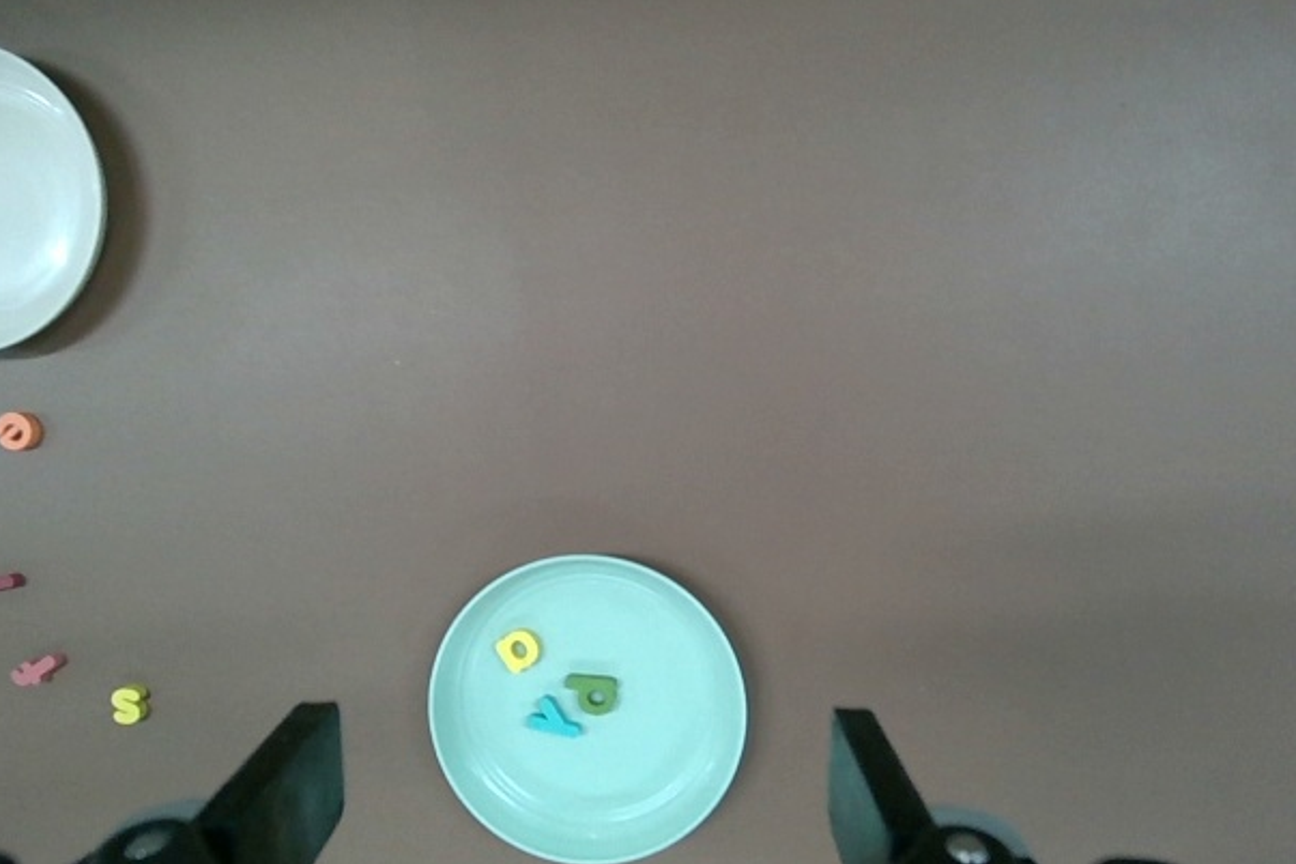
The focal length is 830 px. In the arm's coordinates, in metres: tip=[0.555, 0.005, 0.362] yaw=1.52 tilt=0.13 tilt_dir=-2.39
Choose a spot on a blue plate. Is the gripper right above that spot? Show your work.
Blue plate: pixel (587, 785)
Going straight down, the gripper lands at: (678, 502)
Gap right in the image ≈ -0.061 m
Gap up in the image ≈ -0.184 m
Image right, in the arm's axes = (cos(yaw), sin(yaw)) = (cos(1.52), sin(1.52)) = (0.051, 0.999)
Image up, in the arm's axes = (-sin(yaw), cos(yaw)) = (-0.999, 0.051)
Move = gap right × image right + gap up × image up = -0.061 × (0.051, 0.999) + (-0.184) × (-0.999, 0.051) = (0.181, -0.070) m
Target = tip + move = (0.555, 0.005) + (0.181, -0.070) = (0.736, -0.065) m
Distance to move = √(0.181² + (-0.070)²) = 0.194 m
Lined up (within 0.02 m)? 0.194 ≥ 0.02, so no
